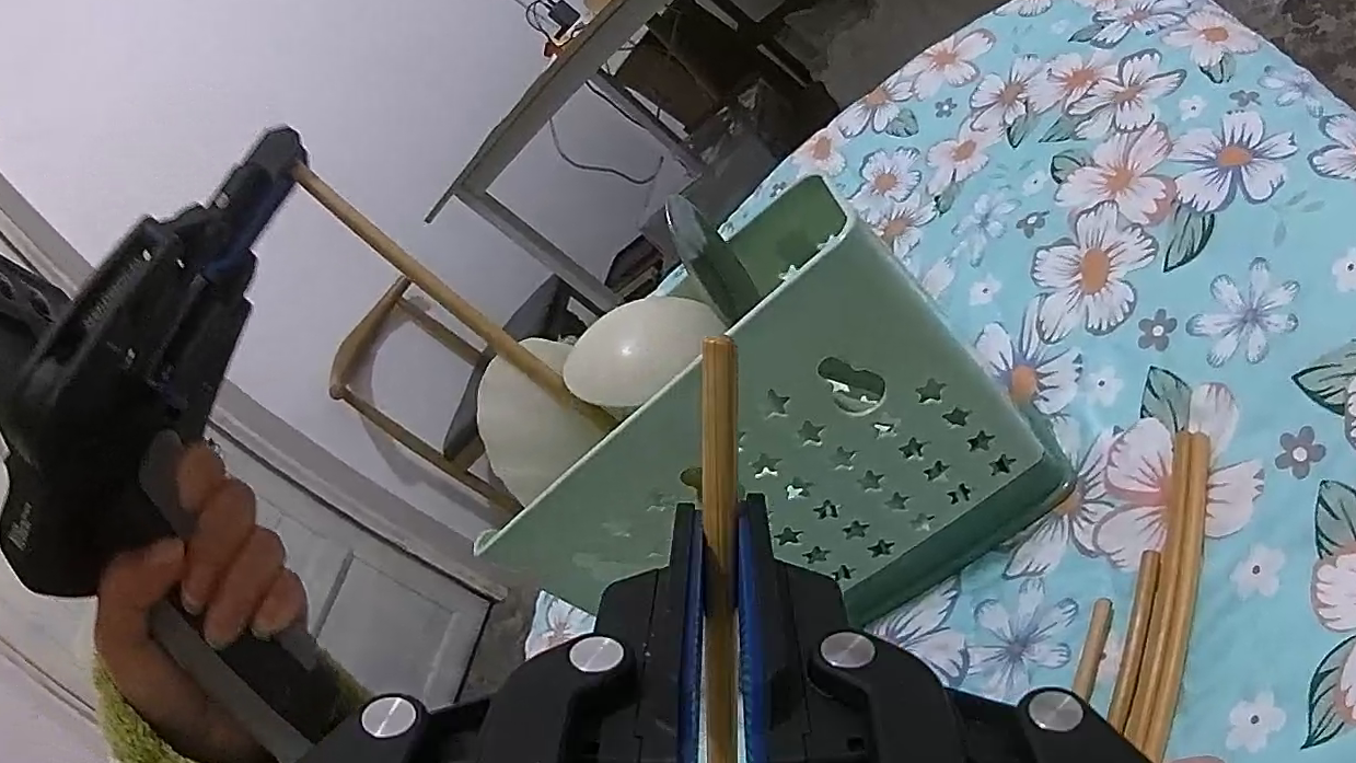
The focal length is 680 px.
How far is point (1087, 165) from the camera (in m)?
0.299
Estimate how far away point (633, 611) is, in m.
0.092
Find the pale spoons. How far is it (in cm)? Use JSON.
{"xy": [629, 343], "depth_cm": 21.6}
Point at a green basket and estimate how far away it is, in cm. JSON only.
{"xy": [831, 443], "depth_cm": 21.2}
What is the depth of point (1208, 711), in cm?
13.6
